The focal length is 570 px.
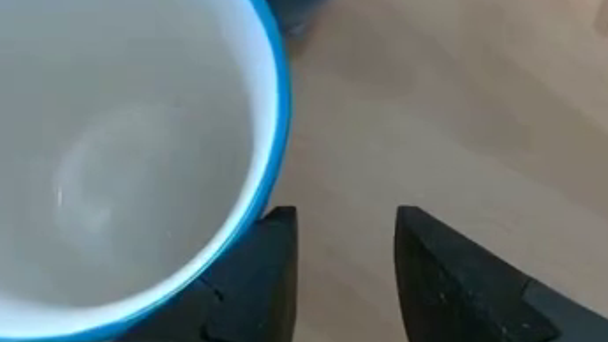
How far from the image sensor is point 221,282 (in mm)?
74

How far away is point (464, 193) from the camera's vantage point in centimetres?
21.0

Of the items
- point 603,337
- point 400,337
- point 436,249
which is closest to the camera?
point 603,337

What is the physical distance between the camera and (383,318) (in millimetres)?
199

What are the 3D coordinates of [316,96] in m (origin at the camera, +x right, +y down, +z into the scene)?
(0.004, -0.028, 0.213)

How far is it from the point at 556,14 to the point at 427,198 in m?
0.10

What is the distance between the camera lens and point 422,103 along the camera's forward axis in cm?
21.6

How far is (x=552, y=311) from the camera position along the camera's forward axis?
6.7 cm

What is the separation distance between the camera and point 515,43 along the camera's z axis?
0.22m

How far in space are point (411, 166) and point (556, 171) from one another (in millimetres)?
55

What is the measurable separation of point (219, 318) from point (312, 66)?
0.16 m

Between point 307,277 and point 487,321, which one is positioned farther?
point 307,277

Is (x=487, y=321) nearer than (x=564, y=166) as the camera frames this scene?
Yes

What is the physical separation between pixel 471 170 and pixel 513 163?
1.7 cm

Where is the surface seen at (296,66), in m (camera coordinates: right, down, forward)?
(-0.003, -0.040, 0.215)

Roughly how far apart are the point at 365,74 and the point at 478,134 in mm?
48

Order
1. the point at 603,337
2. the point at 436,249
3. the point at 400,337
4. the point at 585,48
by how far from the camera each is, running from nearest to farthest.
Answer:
the point at 603,337 → the point at 436,249 → the point at 400,337 → the point at 585,48

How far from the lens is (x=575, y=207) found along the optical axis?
0.696 feet

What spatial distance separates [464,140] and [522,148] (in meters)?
0.02

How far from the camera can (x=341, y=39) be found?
0.716 feet

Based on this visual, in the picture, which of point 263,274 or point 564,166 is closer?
point 263,274

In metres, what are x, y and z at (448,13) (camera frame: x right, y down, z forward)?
(0.058, -0.063, 0.224)

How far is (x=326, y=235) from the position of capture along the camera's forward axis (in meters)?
0.20
